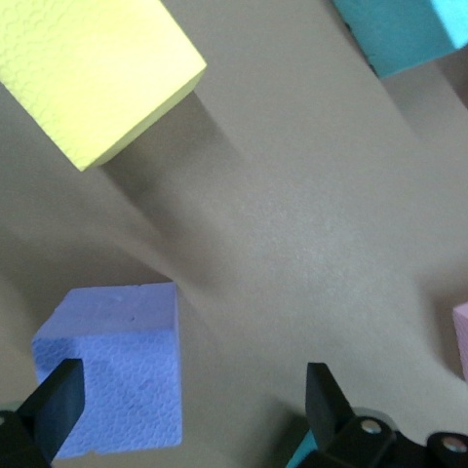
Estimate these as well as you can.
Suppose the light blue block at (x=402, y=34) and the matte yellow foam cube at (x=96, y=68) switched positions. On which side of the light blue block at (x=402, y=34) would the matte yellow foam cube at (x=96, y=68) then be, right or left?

Right.

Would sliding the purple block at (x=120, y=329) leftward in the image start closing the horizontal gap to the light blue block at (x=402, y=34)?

No.

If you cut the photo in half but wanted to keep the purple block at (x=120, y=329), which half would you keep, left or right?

Left.

